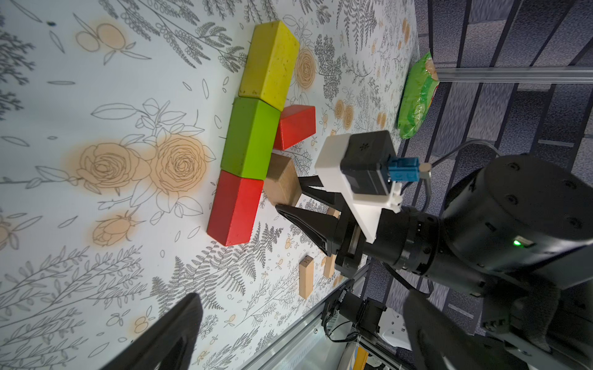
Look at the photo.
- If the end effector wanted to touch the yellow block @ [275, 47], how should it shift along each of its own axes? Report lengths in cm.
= left by 2.0, then up by 10.4, then forward by 13.1
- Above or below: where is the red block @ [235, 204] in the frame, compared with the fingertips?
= above
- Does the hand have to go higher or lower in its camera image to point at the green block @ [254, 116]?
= up
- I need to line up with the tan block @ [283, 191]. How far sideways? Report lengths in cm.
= left by 1.7
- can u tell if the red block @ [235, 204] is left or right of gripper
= left
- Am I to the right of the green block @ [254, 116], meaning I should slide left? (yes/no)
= yes
